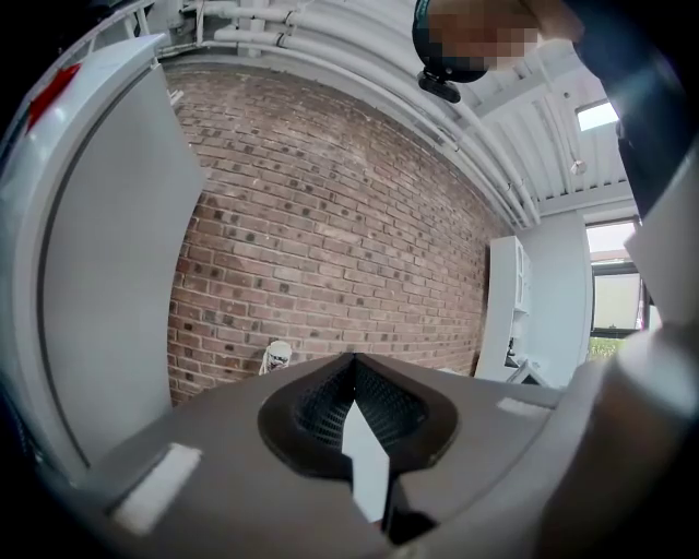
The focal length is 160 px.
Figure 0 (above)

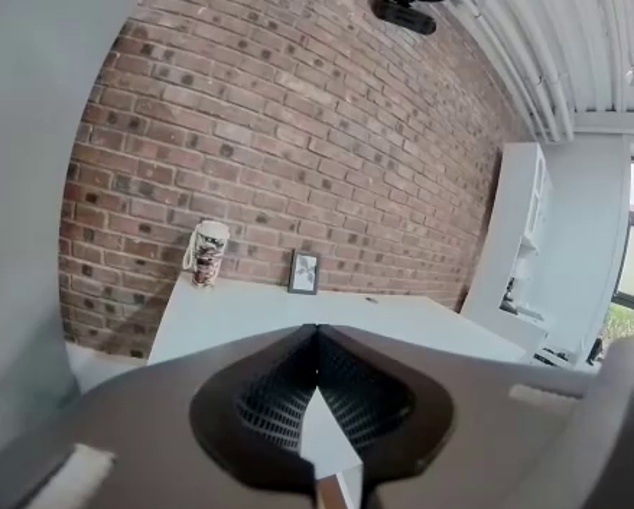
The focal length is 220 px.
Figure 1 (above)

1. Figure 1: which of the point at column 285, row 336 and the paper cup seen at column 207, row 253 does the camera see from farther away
paper cup seen at column 207, row 253
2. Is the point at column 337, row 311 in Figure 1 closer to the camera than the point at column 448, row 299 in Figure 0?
yes
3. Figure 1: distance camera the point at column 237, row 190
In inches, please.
24.3
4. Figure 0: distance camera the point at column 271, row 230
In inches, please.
24.5
